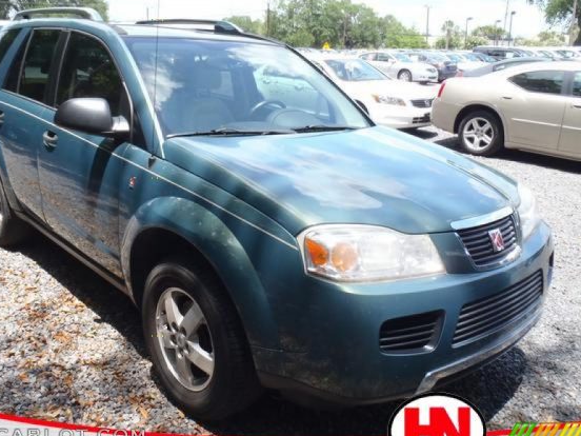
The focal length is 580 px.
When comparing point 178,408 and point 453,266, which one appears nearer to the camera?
point 453,266

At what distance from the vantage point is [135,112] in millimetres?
2871

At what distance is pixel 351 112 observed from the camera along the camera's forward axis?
12.3 ft

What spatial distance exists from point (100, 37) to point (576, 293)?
144 inches

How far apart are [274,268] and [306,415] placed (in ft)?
3.29

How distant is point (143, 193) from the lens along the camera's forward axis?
270cm

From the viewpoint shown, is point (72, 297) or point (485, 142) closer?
point (72, 297)

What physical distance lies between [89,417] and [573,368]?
8.46 feet

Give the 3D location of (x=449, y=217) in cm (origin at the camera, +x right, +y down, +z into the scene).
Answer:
(64, 0, 234)

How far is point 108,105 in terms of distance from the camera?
291 centimetres

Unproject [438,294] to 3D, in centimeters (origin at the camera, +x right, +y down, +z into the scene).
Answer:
(55, 28, 215)

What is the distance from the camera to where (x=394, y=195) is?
2.40 metres

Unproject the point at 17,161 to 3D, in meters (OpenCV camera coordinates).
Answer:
(-1.90, -0.39, 3.95)

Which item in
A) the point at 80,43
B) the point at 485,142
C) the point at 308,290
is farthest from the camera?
the point at 485,142

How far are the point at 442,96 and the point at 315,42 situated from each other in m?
2.54

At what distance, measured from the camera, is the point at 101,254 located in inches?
125

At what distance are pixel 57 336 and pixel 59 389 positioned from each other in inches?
21.7

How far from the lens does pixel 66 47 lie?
3637 mm

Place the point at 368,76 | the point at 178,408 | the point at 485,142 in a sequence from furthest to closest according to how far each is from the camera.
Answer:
the point at 368,76 > the point at 485,142 > the point at 178,408

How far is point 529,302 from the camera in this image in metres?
2.65

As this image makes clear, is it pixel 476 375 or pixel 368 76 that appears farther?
pixel 368 76

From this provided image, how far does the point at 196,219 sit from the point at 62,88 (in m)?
1.81

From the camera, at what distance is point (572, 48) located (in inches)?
1145
